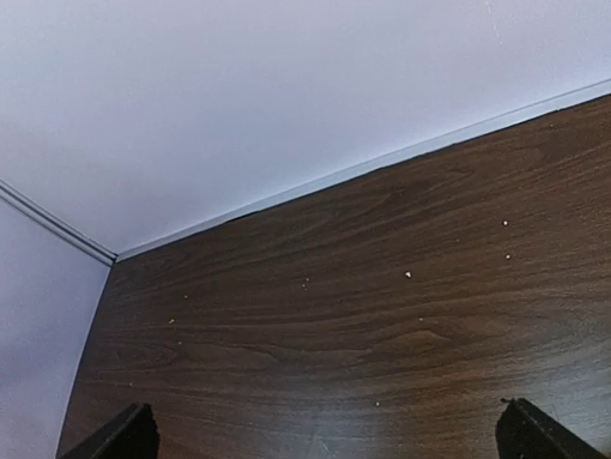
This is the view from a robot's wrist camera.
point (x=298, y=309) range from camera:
48.5 centimeters
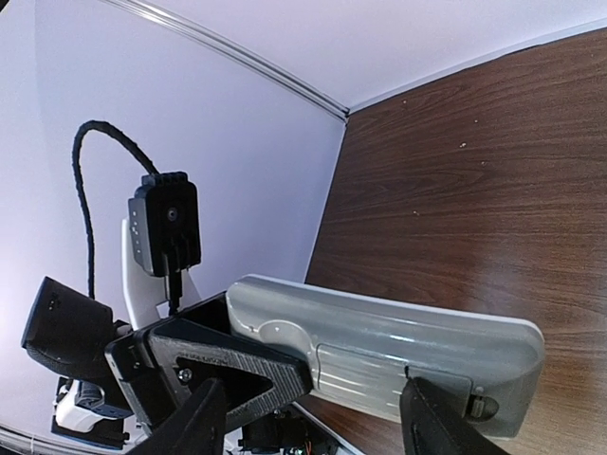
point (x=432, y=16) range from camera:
45.9 centimeters
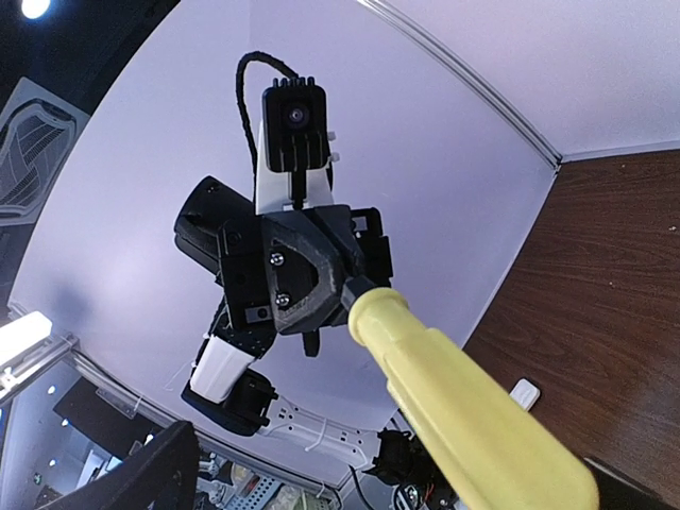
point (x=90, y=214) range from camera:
60.5 centimeters
